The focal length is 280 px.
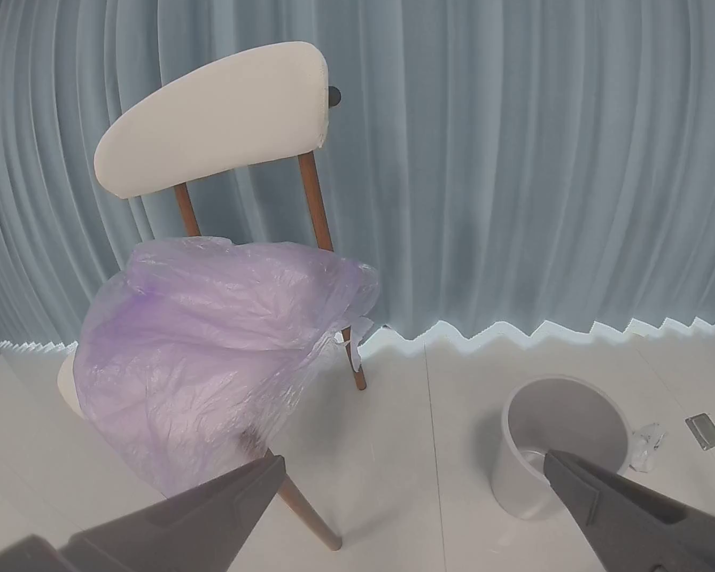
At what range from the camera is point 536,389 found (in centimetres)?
40.5

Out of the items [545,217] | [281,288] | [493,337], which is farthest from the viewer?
[493,337]

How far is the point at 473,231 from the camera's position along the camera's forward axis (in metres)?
0.66

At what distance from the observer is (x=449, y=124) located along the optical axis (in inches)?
23.37

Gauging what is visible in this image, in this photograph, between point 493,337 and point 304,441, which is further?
point 493,337

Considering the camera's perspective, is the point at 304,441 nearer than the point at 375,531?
No

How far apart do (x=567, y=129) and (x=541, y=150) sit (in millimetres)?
87

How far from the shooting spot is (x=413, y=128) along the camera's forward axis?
0.58 metres

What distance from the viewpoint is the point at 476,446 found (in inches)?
21.72

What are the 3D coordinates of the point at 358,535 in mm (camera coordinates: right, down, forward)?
(-19, 487, 417)

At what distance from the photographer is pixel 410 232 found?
0.69 metres

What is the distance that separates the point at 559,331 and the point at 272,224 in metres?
1.03

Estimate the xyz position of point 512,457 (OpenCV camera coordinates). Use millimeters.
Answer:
(214, 244, 306)

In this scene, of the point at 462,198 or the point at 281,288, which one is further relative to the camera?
the point at 462,198

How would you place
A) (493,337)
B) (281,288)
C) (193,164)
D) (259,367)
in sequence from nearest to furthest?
(259,367), (281,288), (193,164), (493,337)

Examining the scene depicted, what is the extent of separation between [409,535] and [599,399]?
0.45 metres

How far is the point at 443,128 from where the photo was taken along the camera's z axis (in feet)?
2.00

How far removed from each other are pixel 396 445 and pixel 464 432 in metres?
0.18

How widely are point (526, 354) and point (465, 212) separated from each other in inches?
20.57

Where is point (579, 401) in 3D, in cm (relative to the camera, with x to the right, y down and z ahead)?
(39.2, 20.2, 36.6)

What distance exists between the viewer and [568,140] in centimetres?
50.5

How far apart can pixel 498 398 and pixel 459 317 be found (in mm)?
270

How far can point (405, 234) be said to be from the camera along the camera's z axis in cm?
69.0
